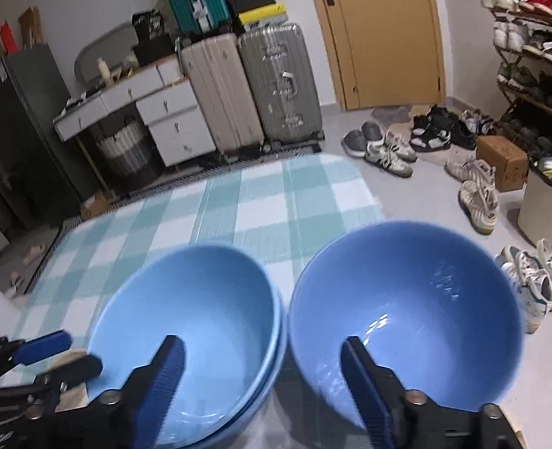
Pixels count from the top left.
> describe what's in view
Blue bowls sit on a green and white checkered table in front of a gripper, with suitcases, a white desk with drawers, a wooden door and lots of shoes in the background.
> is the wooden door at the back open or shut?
looks shut
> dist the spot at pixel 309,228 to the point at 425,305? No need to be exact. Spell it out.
twenty-one centimetres
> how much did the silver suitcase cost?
can't tell from the photo
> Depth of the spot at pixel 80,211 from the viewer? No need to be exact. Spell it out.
one hundred ninety-eight centimetres
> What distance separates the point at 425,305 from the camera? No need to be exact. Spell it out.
twenty-five centimetres
